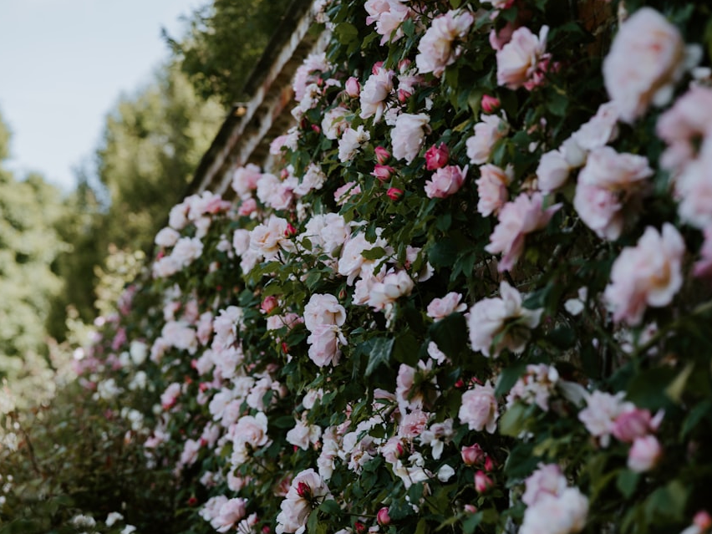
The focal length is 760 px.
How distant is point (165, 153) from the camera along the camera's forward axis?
1298 centimetres

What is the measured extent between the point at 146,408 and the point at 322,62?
2600 millimetres

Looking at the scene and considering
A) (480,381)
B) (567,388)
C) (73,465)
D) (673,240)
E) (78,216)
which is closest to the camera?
(673,240)

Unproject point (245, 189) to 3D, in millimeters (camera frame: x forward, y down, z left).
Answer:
(3359, -344, 490)

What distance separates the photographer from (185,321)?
386cm

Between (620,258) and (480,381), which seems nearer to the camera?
(620,258)

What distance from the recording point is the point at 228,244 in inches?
132

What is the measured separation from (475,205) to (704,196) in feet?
3.30

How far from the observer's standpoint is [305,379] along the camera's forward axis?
2.36m

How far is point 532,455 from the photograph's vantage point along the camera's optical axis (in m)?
1.39

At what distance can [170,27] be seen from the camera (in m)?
5.31

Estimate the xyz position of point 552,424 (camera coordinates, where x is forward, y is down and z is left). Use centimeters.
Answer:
(135, 28, -35)

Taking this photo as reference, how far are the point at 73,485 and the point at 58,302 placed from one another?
12.7 m

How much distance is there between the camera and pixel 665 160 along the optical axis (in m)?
0.95

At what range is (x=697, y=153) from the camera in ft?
3.10

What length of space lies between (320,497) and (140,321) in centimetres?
323

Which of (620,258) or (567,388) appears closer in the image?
(620,258)

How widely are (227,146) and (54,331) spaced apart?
12177mm

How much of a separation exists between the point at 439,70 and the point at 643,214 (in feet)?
2.20

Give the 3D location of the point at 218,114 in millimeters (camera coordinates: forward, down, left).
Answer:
(12467, -2512, 2259)

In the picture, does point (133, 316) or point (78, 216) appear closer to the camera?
point (133, 316)

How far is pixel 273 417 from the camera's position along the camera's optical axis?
2.72 m

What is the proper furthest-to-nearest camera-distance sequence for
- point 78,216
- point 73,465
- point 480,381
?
1. point 78,216
2. point 73,465
3. point 480,381
